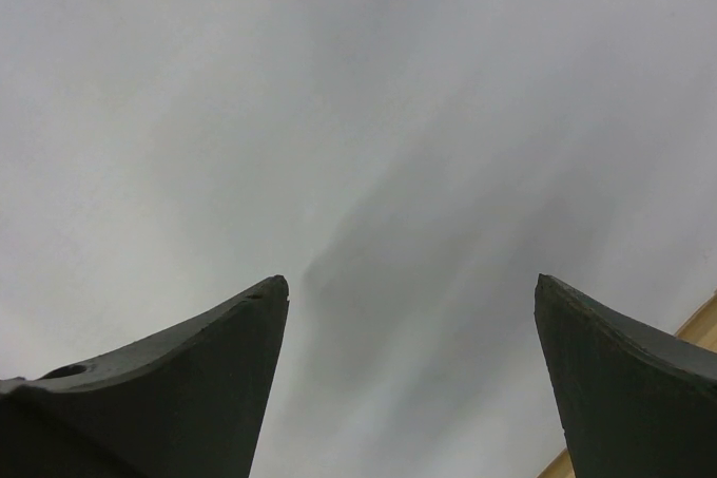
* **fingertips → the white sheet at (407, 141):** 57 mm
